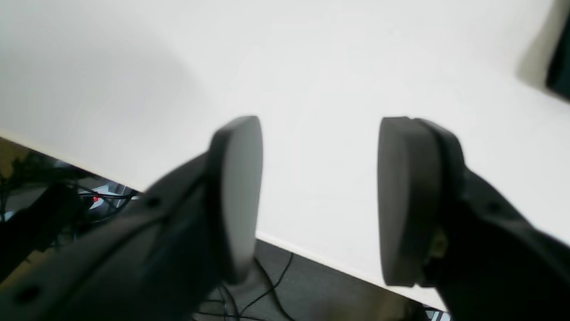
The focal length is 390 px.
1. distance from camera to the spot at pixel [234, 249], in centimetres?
I'd estimate 9.7 cm.
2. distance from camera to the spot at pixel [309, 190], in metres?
0.177 m.
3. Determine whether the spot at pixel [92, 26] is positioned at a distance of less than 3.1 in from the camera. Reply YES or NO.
NO.
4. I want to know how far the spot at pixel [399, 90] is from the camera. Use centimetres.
I'd say 17.3 cm.
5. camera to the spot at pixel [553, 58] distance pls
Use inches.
About 6.5 in from the camera.
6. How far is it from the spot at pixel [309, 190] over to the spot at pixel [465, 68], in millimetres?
About 89 mm, straight-line.
